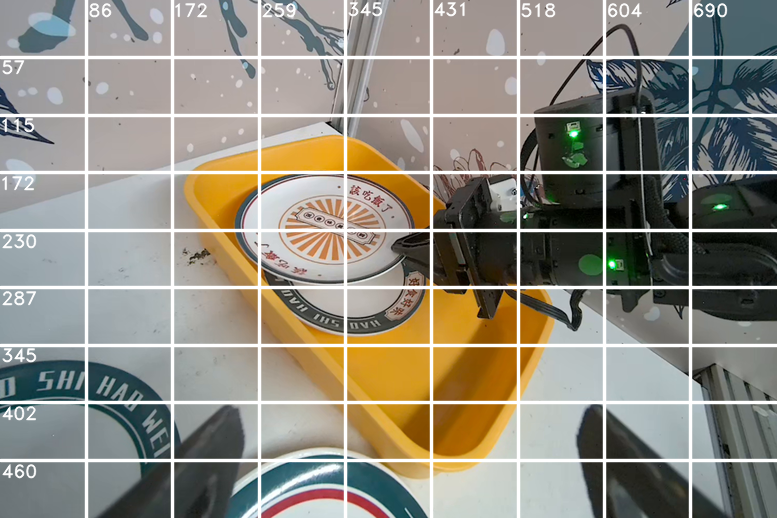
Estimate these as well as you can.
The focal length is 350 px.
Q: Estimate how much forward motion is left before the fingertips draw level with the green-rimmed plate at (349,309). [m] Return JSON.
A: {"value_m": 0.221}
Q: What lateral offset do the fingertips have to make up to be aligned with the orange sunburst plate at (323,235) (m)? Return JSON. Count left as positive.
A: {"left_m": 0.087}
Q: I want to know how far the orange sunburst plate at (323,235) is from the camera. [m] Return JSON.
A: {"value_m": 0.373}
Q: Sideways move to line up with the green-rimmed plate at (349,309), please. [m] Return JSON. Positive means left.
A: {"left_m": 0.057}
